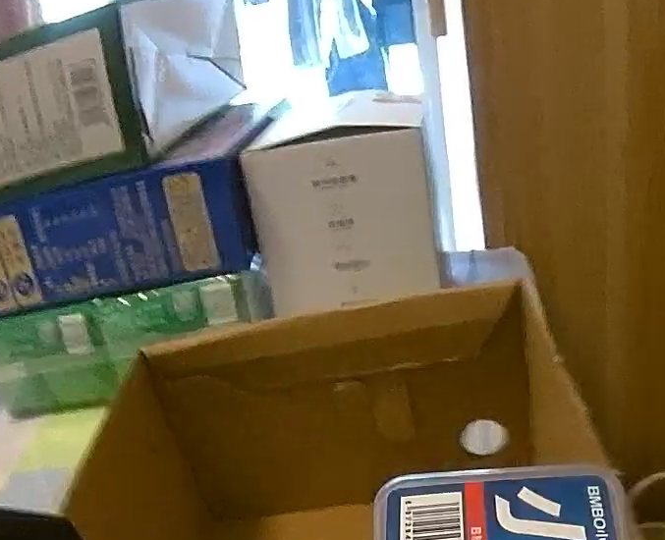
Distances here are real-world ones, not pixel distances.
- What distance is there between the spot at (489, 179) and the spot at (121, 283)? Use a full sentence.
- The straight-line distance between the spot at (489, 179) and the spot at (121, 283) is 13.9 inches.
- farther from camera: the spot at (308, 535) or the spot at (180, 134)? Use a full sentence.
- Out of the spot at (308, 535) and the spot at (180, 134), the one further from the camera is the spot at (180, 134).
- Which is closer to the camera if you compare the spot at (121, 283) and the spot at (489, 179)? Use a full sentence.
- Between the spot at (121, 283) and the spot at (489, 179), the lens is nearest to the spot at (121, 283).
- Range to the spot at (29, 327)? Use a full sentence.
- Along the camera's viewing axis, the spot at (29, 327) is 23.0 inches out.
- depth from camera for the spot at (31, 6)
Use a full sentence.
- From the lens, the spot at (31, 6) is about 56.1 inches away.
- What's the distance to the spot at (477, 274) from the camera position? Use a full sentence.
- The spot at (477, 274) lies at roughly 25.0 inches from the camera.
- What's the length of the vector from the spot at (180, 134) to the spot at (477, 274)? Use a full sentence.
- The Euclidean distance from the spot at (180, 134) to the spot at (477, 274) measures 11.0 inches.
